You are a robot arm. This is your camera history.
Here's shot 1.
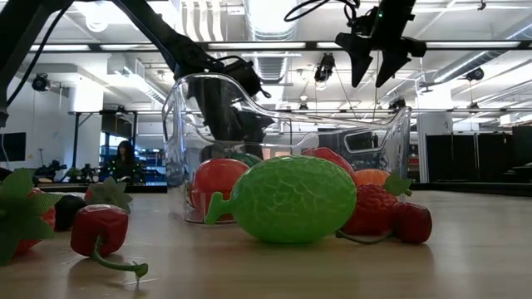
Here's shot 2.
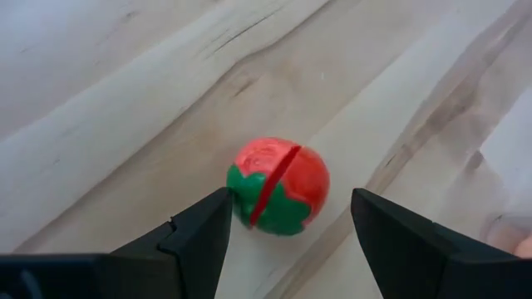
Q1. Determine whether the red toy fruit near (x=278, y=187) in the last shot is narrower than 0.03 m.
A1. No

